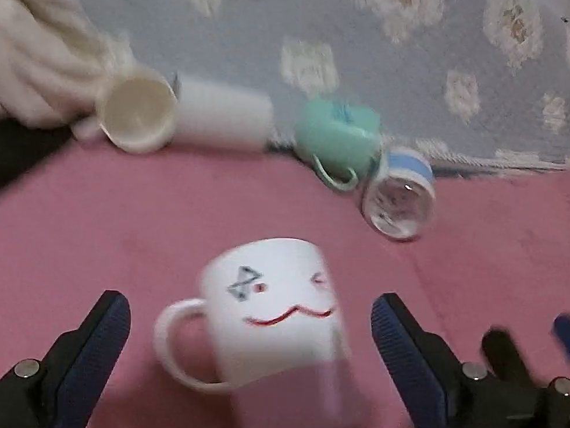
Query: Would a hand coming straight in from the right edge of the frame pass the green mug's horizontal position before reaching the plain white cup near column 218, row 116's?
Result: yes
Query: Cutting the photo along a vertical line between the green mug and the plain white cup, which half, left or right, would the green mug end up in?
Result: right
